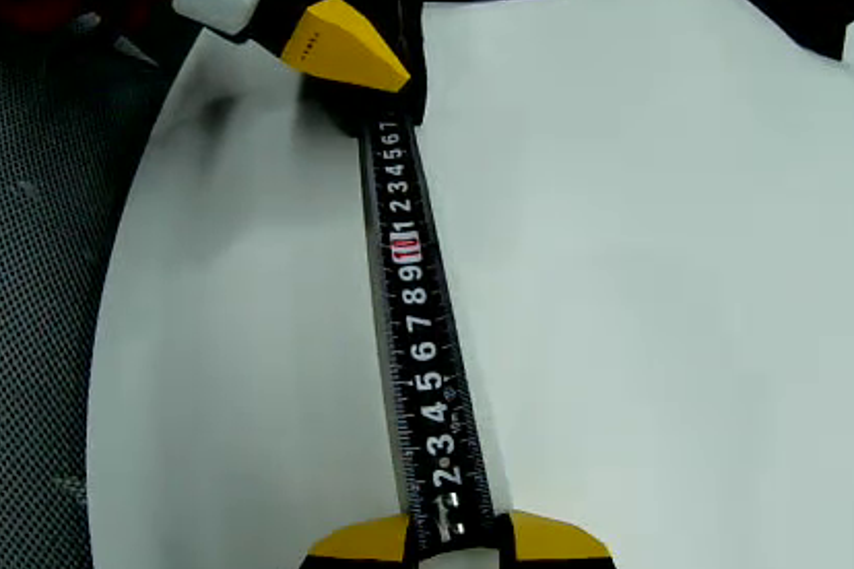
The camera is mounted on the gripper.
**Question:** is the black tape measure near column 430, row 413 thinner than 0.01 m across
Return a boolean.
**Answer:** false

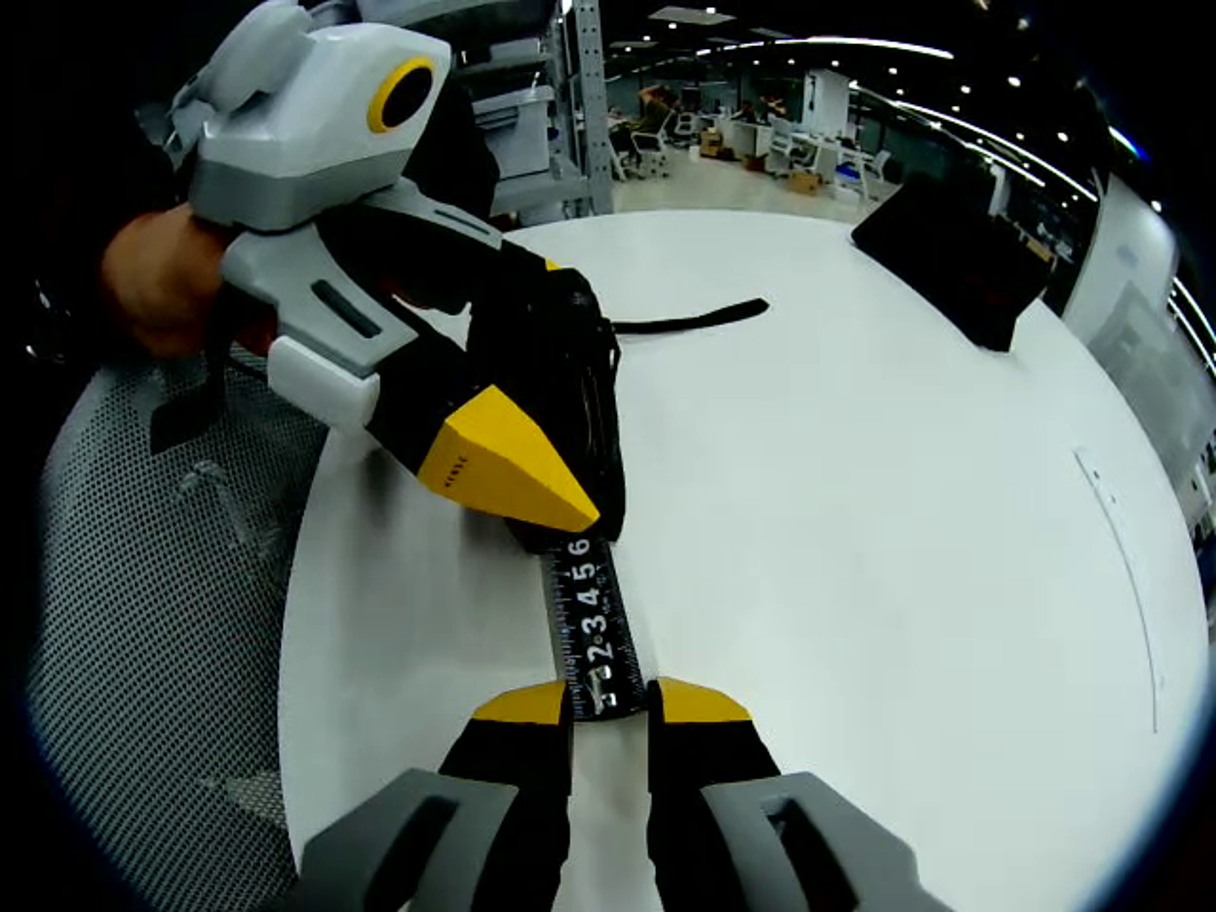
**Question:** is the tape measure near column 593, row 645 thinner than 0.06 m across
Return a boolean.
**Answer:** true

